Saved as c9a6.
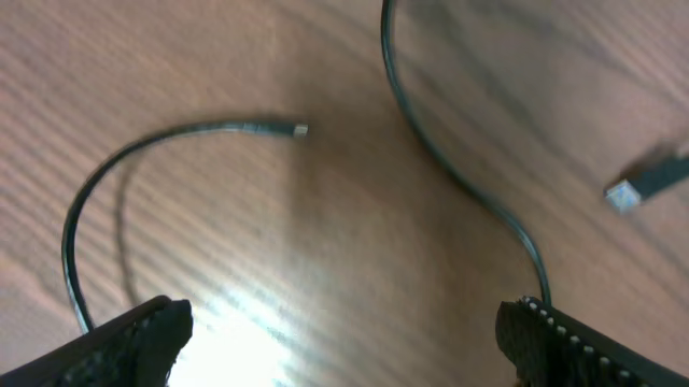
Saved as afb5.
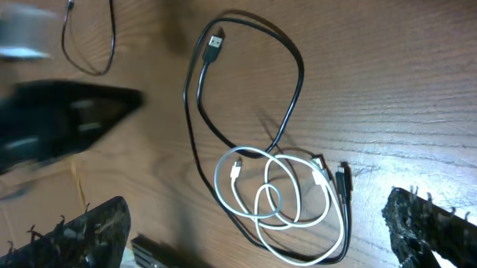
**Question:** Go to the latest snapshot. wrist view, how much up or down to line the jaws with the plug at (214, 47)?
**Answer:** up by 3.0 centimetres

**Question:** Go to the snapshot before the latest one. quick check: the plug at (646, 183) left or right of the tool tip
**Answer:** right

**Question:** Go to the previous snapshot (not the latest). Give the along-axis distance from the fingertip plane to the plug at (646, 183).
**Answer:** approximately 10.7 centimetres

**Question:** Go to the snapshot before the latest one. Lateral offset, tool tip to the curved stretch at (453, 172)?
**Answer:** right by 5.9 centimetres

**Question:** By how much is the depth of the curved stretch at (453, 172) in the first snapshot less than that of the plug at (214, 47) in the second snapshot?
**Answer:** 9.9 centimetres

